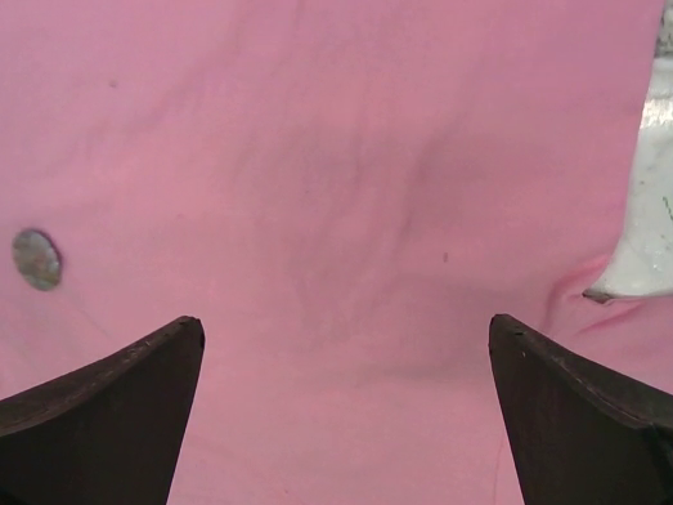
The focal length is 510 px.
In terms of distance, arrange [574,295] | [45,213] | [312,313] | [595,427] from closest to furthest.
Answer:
[595,427] → [574,295] → [312,313] → [45,213]

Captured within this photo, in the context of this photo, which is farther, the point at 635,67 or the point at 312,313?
the point at 312,313

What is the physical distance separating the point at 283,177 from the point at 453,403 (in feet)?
0.506

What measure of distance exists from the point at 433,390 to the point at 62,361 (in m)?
0.269

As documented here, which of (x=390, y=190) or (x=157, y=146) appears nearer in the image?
(x=390, y=190)

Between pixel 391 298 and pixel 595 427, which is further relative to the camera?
pixel 391 298

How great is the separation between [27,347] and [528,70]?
0.384m

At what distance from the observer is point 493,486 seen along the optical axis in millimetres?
269

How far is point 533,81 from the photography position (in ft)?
0.742

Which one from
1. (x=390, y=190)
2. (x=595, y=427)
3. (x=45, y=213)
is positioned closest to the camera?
(x=595, y=427)

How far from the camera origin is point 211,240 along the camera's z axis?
30.5 centimetres

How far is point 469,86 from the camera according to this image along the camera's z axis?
23.7 cm

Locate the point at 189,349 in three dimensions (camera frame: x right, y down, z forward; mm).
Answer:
(-40, 26, 139)

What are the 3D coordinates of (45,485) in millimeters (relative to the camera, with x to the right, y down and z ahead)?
(-44, 35, 78)

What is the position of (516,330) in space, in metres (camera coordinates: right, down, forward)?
(0.045, 0.019, 0.123)

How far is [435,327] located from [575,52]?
0.482ft

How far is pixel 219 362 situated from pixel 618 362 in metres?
0.227

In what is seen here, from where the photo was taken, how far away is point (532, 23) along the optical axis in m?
0.222

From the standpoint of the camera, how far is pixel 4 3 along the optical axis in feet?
1.073

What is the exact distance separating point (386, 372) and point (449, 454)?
0.187ft

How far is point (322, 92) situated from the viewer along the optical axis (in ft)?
0.863

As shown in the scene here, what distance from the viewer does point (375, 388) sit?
28.5 centimetres

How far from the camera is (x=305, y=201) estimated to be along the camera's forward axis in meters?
0.278
